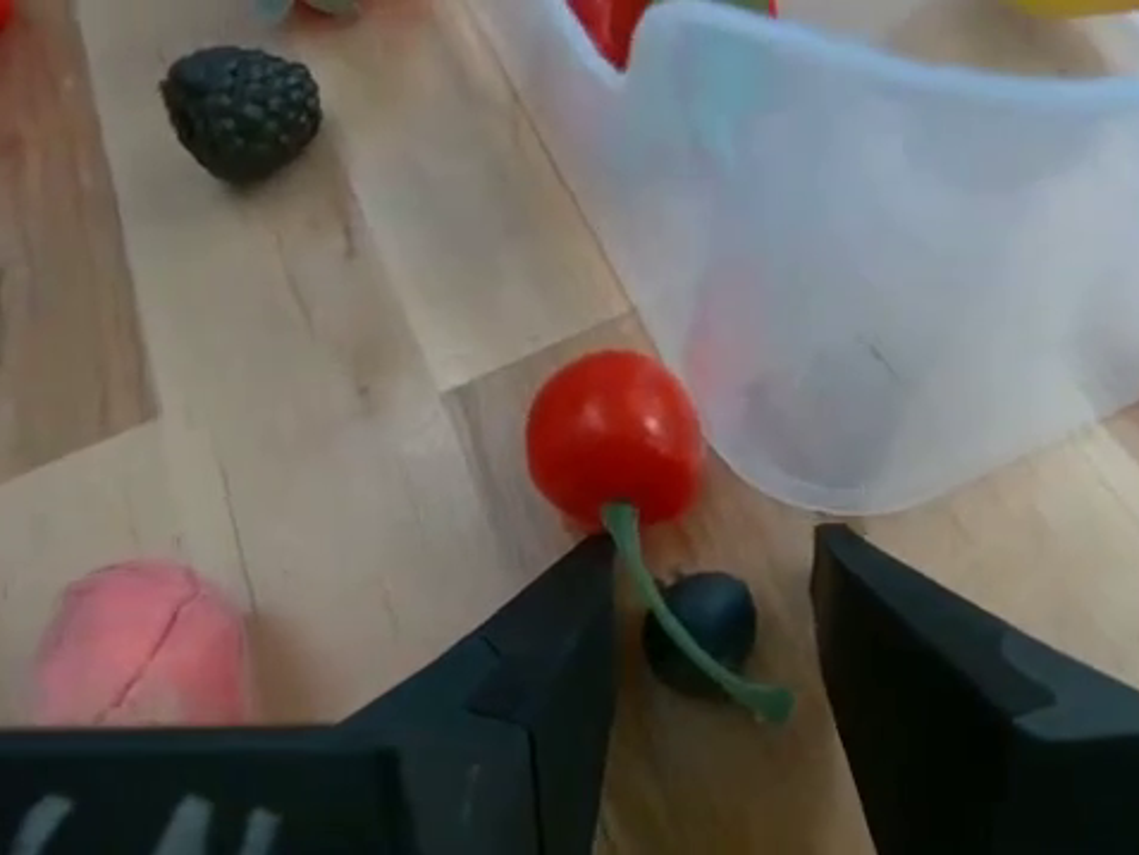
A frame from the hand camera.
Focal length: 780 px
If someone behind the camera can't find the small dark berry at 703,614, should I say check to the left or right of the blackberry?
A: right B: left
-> A
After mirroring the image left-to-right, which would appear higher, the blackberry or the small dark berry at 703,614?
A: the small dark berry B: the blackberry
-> B
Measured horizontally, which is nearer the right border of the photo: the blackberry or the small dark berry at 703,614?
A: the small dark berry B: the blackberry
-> A
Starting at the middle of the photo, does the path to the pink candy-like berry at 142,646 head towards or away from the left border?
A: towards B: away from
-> A
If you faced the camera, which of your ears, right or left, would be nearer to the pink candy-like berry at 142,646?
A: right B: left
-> A
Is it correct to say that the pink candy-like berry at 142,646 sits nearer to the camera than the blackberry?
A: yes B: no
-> A
